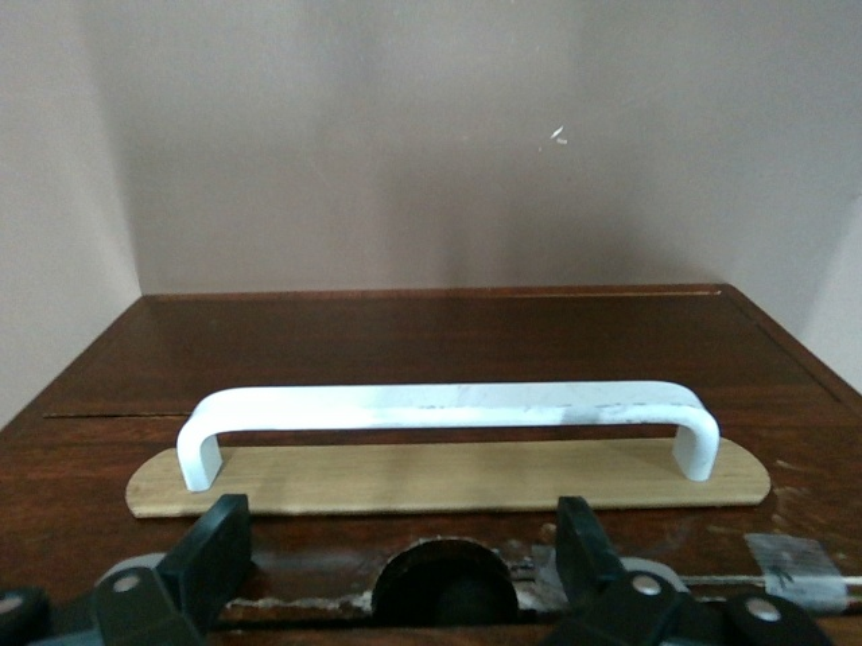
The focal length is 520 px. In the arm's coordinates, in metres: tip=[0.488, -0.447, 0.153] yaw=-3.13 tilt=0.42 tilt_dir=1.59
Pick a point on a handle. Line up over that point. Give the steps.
Handle: pixel (555, 403)
Spot straight below the gripper: (402, 526)
Gap right in the image ≈ 0.046 m
Gap up in the image ≈ 0.039 m
Image right, in the arm's axes = (cos(yaw), sin(yaw)) = (cos(-3.13), sin(-3.13)) = (-1.000, -0.012)
Image up, in the arm's axes = (-sin(yaw), cos(yaw)) = (0.012, -1.000)
Move = gap right × image right + gap up × image up = 0.046 × (-1.000, -0.012) + 0.039 × (0.012, -1.000) = (-0.046, -0.040) m
Target = tip + move = (0.488, -0.447) + (-0.046, -0.040) = (0.442, -0.487) m
Distance to move = √((-0.046)² + (-0.040)²) = 0.061 m
Lined up to begin with (within 0.02 m)? 0.061 ≥ 0.02, so no
